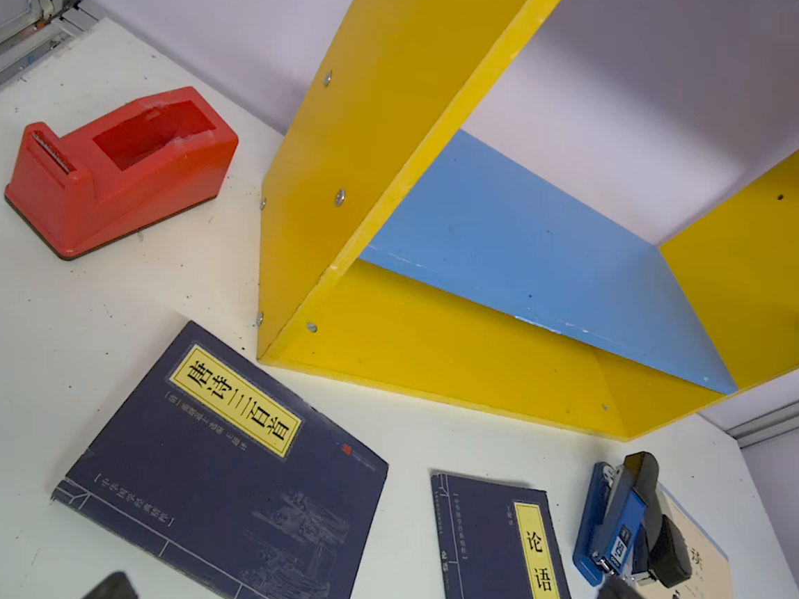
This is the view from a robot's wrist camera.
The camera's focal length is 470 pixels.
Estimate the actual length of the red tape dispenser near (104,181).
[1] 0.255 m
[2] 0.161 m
[2] 0.161 m

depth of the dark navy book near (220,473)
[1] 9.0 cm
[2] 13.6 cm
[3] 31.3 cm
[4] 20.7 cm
[3] 31.3 cm

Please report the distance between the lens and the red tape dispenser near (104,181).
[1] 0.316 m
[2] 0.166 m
[1] 0.316 m

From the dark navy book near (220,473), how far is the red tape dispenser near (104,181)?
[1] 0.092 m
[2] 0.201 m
[2] 0.201 m

